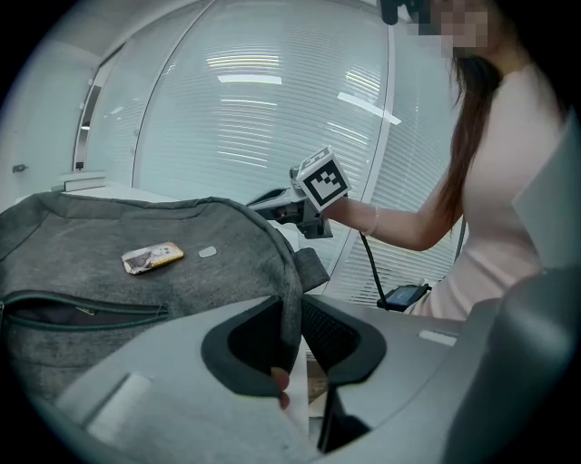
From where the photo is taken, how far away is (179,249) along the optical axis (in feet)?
0.48

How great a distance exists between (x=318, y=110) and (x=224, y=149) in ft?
1.24

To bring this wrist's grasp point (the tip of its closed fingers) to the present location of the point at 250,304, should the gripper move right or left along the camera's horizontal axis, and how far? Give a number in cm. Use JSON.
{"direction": "left", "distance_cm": 3.6}

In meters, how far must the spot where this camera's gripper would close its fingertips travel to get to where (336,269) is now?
0.52

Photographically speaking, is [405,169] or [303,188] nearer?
[303,188]

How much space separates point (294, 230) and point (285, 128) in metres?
0.38

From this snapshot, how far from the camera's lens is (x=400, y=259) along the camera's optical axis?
0.57 metres

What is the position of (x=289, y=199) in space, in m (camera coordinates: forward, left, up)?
(0.222, 0.003, 0.050)

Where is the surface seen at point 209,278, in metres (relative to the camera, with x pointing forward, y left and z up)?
(0.132, 0.089, -0.053)

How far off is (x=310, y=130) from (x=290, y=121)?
0.07 meters

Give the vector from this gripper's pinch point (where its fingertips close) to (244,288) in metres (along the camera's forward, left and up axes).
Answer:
(0.023, 0.056, -0.008)

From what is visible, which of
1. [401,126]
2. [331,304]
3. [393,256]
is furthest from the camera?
[393,256]

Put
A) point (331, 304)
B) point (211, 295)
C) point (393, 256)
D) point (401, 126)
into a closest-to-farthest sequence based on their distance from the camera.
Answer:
point (331, 304)
point (211, 295)
point (401, 126)
point (393, 256)

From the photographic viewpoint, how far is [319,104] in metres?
0.39

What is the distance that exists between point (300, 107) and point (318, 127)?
101mm

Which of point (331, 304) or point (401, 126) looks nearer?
point (331, 304)

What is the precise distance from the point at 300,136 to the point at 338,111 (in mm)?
176

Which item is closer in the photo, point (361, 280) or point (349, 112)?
point (349, 112)

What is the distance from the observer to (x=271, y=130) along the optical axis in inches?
16.82

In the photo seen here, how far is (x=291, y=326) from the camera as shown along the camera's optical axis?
9.4cm

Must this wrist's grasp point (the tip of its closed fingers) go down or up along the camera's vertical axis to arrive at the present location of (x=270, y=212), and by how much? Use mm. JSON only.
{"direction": "up", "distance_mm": 84}

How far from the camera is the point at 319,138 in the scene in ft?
1.42

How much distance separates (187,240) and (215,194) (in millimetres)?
387

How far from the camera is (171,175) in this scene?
0.47 m

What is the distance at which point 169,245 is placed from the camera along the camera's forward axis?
0.14m

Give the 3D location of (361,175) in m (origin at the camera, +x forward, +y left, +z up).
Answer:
(0.457, -0.263, 0.205)

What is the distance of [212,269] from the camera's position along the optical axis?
0.14m
